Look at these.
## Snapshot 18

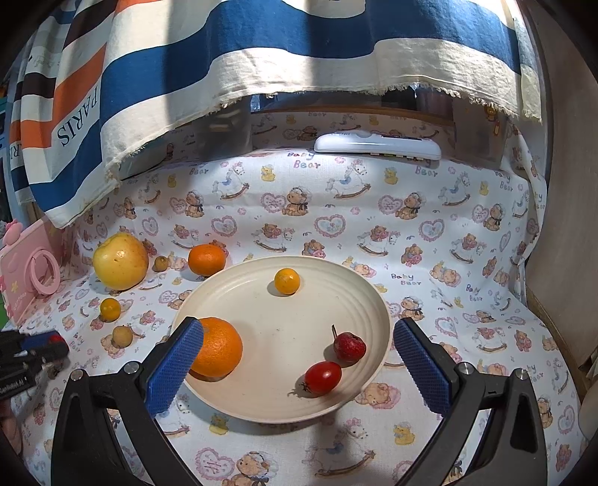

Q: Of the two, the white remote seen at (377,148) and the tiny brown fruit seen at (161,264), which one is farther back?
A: tiny brown fruit
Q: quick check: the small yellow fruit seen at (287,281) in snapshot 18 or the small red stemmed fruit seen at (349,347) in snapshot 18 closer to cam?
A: small red stemmed fruit
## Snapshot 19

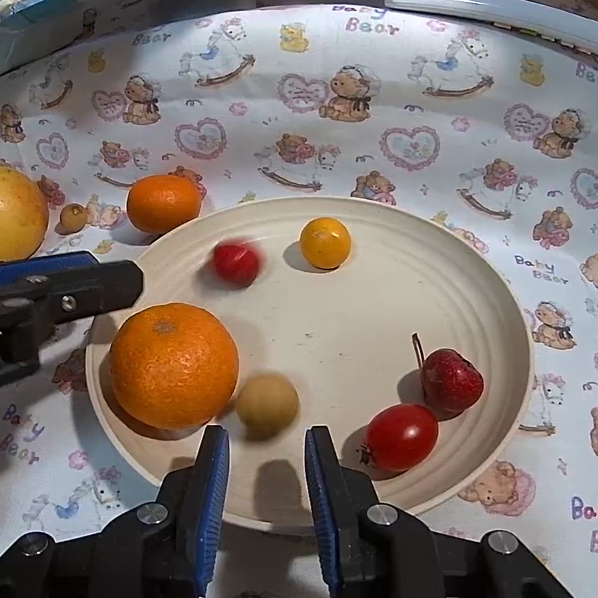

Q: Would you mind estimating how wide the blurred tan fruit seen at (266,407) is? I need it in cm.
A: 2.4
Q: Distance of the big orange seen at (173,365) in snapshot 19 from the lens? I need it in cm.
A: 13.1
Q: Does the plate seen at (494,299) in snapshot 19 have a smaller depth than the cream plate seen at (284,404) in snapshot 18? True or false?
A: False
